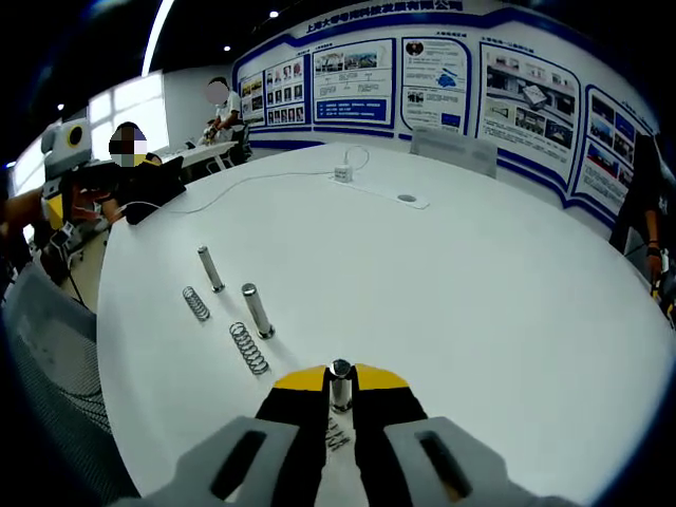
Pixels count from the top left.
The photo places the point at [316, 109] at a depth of 94.7 inches.
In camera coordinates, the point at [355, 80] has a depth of 73.4 inches.
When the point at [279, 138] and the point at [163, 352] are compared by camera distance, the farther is the point at [279, 138].
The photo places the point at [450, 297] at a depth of 8.8 inches.
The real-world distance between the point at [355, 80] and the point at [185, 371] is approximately 107.5 inches.
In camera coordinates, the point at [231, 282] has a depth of 9.5 inches.
